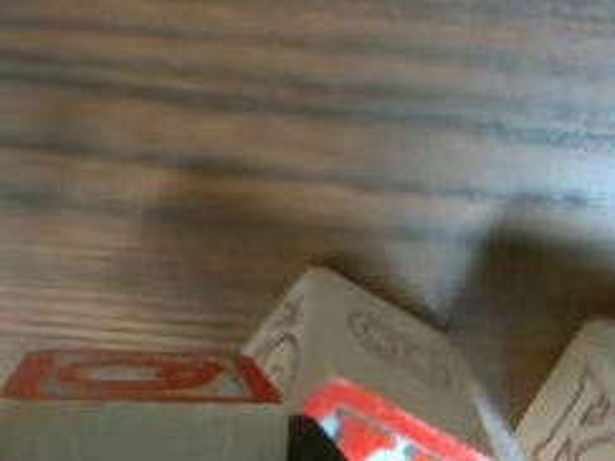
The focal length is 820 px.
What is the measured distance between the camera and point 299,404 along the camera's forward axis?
0.124 m

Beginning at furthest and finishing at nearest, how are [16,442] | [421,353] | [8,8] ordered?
[421,353] > [8,8] > [16,442]

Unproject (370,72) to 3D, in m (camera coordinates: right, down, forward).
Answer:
(0.009, -0.025, 0.132)

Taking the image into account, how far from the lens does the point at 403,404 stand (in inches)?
5.10

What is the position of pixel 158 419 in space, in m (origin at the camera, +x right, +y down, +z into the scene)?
(-0.015, 0.019, 0.082)

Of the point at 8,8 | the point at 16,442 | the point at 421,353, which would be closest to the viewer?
the point at 16,442

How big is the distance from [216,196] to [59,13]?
40mm

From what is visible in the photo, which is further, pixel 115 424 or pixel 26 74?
pixel 26 74

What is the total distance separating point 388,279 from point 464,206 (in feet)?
0.059

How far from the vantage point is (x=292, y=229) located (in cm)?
14.4

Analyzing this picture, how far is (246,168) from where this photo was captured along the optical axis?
0.452ft

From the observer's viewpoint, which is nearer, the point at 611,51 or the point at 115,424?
the point at 115,424

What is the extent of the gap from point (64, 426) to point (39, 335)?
2.95 inches

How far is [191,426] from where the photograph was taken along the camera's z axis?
0.082 metres

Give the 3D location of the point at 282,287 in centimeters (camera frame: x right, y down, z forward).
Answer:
(-0.5, 1.0, 14.9)

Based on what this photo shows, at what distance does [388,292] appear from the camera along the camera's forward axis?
151mm

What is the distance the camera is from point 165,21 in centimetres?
12.6

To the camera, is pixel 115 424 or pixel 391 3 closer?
pixel 115 424

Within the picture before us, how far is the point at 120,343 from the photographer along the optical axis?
152 mm

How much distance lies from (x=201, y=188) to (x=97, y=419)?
0.209 feet

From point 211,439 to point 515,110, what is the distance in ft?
0.261

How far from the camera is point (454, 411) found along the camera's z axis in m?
0.138

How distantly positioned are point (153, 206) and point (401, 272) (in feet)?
0.145
